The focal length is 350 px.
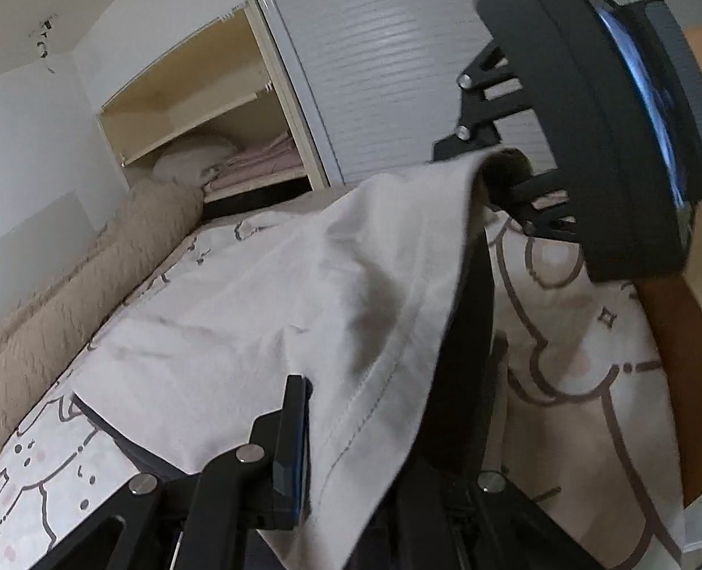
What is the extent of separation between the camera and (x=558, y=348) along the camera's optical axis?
34.6cm

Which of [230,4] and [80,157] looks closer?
[230,4]

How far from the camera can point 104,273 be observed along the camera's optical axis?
821 mm

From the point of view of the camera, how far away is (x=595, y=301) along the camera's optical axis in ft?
1.22

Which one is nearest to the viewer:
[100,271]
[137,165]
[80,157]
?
[100,271]

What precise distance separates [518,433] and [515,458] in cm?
2.7

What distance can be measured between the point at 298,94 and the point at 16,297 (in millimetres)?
1094

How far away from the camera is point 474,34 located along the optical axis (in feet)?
2.03

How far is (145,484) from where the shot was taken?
6.0 cm

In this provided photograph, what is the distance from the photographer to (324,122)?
2.870ft

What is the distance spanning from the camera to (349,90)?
80.2 centimetres

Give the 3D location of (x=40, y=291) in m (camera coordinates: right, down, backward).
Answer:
(-0.905, 0.010, -0.711)

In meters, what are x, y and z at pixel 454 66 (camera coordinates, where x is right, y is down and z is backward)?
(0.264, -0.524, -0.688)

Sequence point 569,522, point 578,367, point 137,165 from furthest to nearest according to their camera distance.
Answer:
point 137,165
point 578,367
point 569,522

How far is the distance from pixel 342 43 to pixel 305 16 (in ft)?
0.42

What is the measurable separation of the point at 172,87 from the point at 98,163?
0.44m

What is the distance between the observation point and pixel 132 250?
0.90 metres

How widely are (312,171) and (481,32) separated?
24.02 inches

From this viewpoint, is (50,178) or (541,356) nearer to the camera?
(541,356)

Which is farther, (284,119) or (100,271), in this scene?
(284,119)

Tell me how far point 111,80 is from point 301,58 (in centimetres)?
76.2

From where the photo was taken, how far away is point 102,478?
35.8cm

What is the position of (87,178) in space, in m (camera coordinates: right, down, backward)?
(-0.988, -0.422, -0.992)
